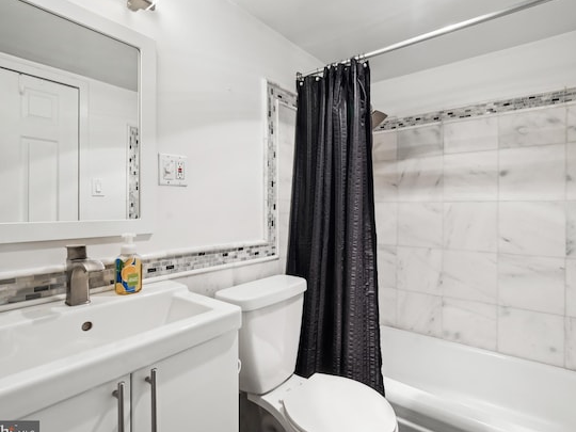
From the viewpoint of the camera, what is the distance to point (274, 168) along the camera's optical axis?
177 cm

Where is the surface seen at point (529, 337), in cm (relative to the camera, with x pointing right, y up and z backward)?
(142, -71, -179)

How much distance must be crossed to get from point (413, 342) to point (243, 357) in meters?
1.34

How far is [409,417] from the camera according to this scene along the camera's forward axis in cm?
135

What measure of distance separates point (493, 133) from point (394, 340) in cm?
151

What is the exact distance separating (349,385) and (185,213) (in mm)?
996

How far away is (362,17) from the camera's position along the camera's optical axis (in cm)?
161

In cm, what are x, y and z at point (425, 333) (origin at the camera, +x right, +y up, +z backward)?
(96, -82, -217)

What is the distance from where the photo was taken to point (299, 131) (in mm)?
1843

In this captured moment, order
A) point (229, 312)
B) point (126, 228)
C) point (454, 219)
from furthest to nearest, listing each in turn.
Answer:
point (454, 219) → point (126, 228) → point (229, 312)

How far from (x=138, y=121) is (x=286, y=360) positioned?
118cm

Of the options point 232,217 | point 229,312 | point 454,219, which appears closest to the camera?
point 229,312

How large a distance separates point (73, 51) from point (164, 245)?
73cm

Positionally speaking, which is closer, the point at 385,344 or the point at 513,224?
the point at 513,224

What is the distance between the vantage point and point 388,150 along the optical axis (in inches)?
92.7

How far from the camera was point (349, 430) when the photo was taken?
1072 mm

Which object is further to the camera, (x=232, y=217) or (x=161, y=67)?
(x=232, y=217)

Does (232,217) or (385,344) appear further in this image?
(385,344)

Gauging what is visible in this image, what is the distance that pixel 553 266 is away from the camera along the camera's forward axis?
1722mm

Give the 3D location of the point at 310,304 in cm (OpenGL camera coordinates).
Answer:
(12, -46, -166)

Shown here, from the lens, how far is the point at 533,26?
1610 mm

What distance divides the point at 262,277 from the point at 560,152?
1.79 m

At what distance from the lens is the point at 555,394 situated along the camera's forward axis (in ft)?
5.36
